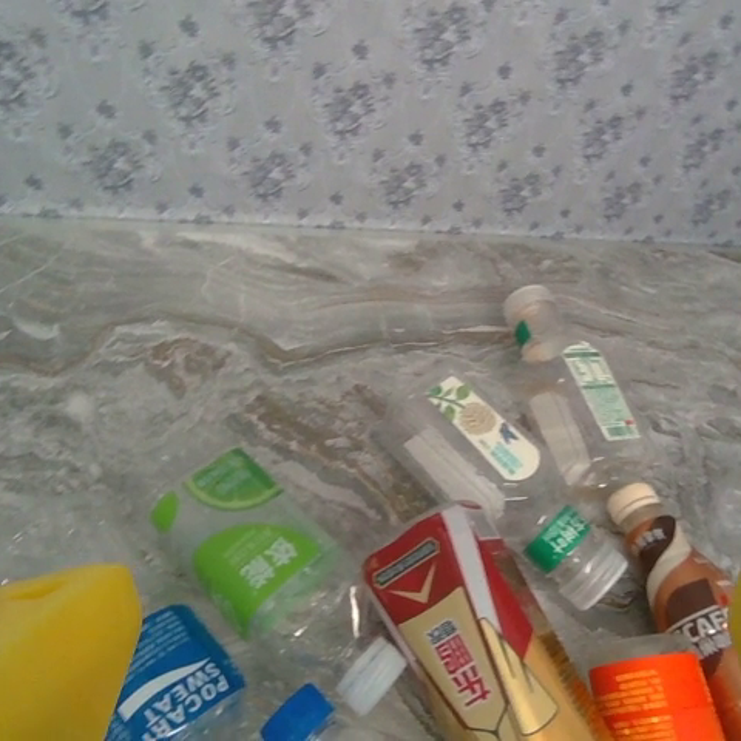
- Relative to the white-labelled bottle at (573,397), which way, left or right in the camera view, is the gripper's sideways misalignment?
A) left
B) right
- A) left
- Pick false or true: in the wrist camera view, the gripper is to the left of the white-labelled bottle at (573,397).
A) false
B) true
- B) true
